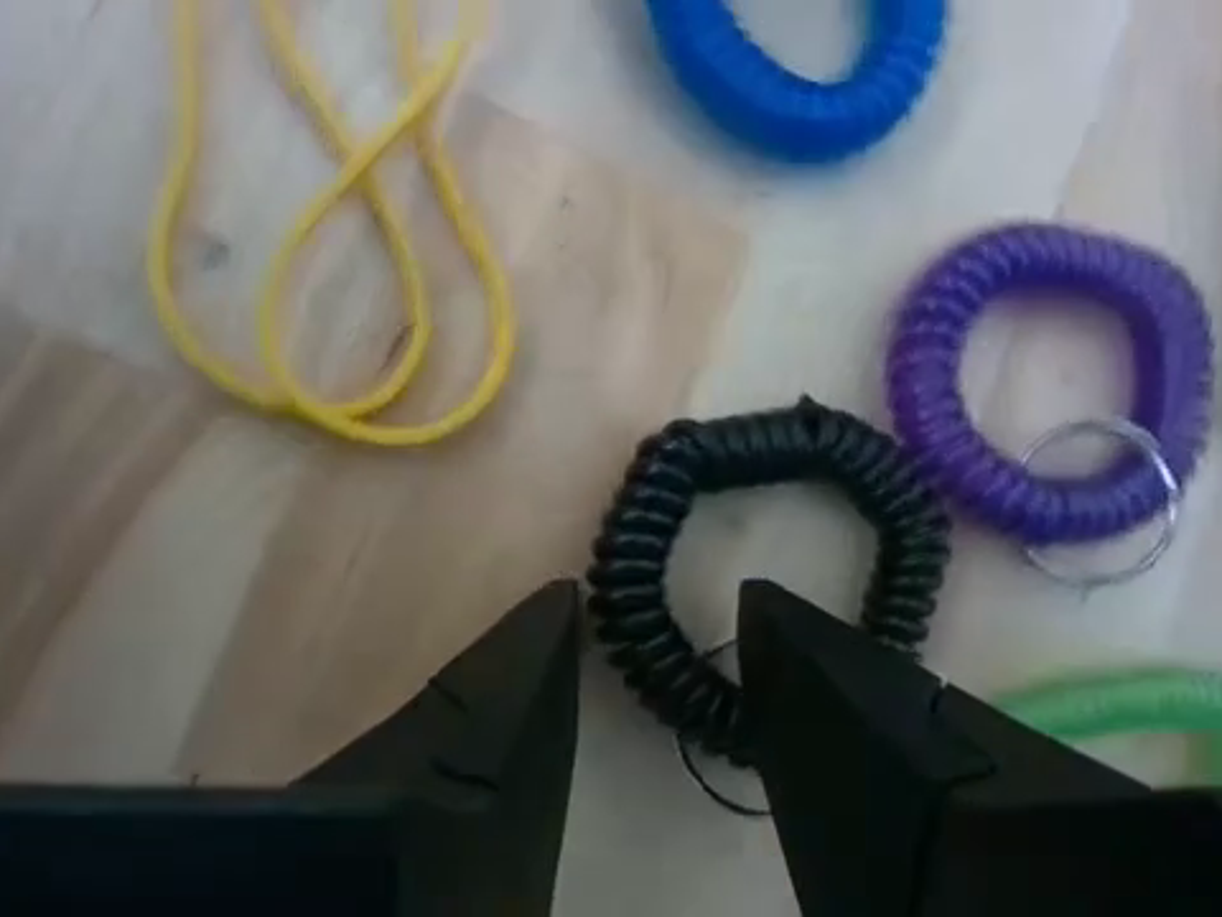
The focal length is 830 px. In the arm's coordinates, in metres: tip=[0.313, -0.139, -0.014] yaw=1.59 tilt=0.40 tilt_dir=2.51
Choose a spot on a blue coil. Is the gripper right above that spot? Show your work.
Blue coil: pixel (810, 123)
Spot straight below the gripper: (663, 609)
Gap right in the picture ≈ 0.018 m
Gap up in the picture ≈ 0.064 m
Picture right, in the arm's axes = (cos(yaw), sin(yaw)) = (cos(1.59), sin(1.59)) = (-0.019, 1.000)
Picture up, in the arm's axes = (-sin(yaw), cos(yaw)) = (-1.000, -0.019)
Move = gap right × picture right + gap up × picture up = 0.018 × (-0.019, 1.000) + 0.064 × (-1.000, -0.019) = (-0.064, 0.017) m
New position = tip + move = (0.313, -0.139) + (-0.064, 0.017) = (0.249, -0.122) m
Distance to move = √((-0.064)² + 0.017²) = 0.066 m
Lined up (within 0.02 m)? 0.066 ≥ 0.02, so no
